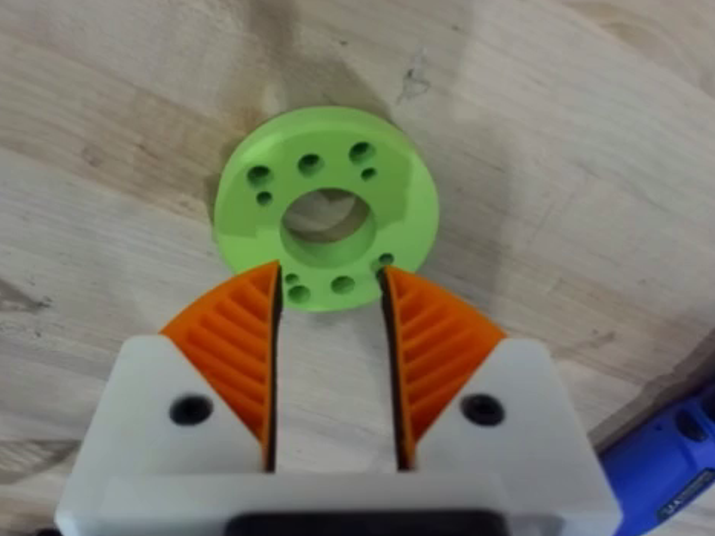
When you look at this photo, can you tell me which of the two, the point at (187, 441) or the point at (144, 161), is positioned farther away from the camera that took it?
=> the point at (144, 161)
Where along the depth axis is the point at (236, 143), counting from the camera?
=> 21.3 centimeters
the depth at the point at (342, 293)?
=> 23.9 centimeters
Please tell me the depth of the point at (118, 236) as seen from the camera.
=> 23.2 centimeters
Along the viewing direction, how far away is the point at (421, 42)?
=> 19.7 centimeters
